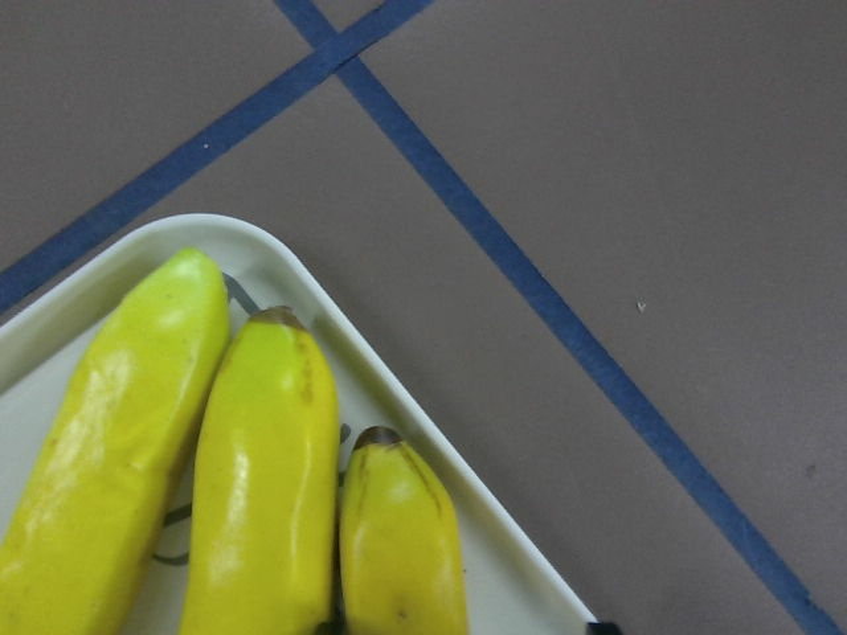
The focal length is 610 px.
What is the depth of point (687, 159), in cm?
21.2
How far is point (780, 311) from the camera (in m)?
0.209
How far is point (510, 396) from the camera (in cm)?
19.5
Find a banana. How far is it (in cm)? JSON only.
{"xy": [86, 521], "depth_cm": 14.4}
